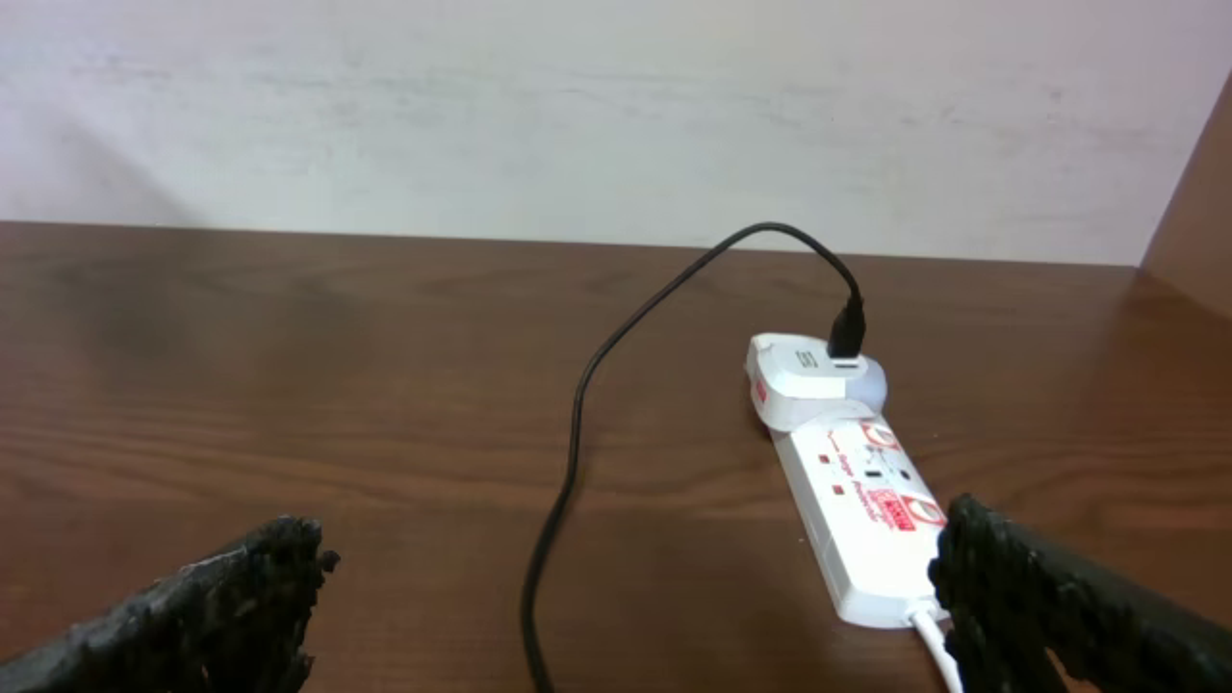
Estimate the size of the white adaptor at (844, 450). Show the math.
Actual size ≈ 16.3 cm
Opposite edges: (798, 335), (915, 626)
Apparent size = sqrt((915 - 798)^2 + (626 - 335)^2) = 314 px
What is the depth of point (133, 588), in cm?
27.8
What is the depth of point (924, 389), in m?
0.430
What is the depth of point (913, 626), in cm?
26.8
